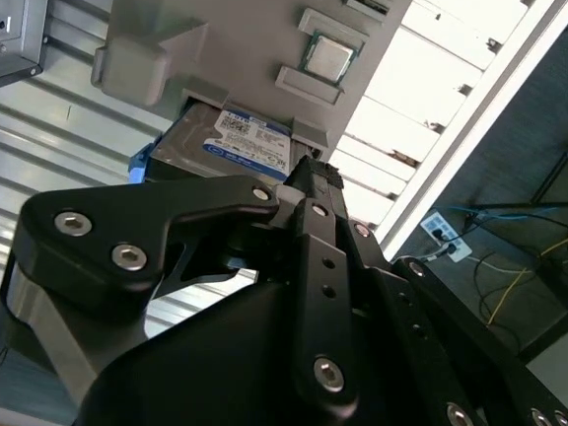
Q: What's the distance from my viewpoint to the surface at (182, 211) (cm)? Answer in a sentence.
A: From the lens, the surface at (182, 211) is about 9.4 cm away.
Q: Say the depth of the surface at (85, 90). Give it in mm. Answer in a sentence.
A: Seen from the camera, the surface at (85, 90) lies at a depth of 350 mm.
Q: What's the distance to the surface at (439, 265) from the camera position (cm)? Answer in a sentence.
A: The surface at (439, 265) lies at roughly 144.1 cm from the camera.
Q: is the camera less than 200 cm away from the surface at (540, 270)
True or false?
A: True.
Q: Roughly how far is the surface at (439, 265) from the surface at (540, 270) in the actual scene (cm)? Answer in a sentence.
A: The 3D distance between the surface at (439, 265) and the surface at (540, 270) comes to 33.8 cm.
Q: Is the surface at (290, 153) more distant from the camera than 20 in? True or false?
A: False.
